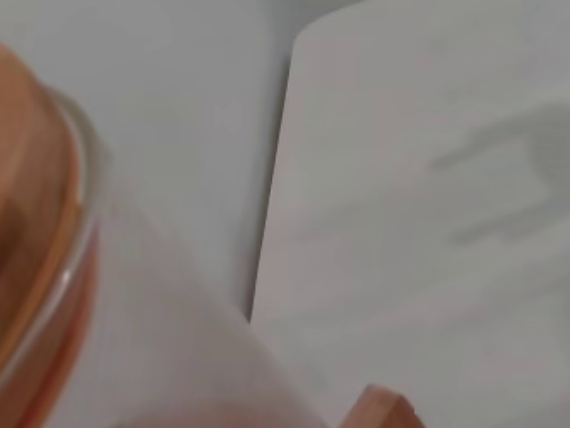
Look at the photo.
How far away from the viewer does pixel (x=489, y=97) sit? Answer in mm.
588
Guess how far the dispenser at pixel (x=21, y=408) is from the lens. Answer in mm.
154
In the actual world, the dispenser at pixel (x=21, y=408) is how far from pixel (x=567, y=100)? Answer in mm.
450
I'd like to know which is nearer the camera: pixel (x=60, y=374) or pixel (x=197, y=2).
pixel (x=60, y=374)
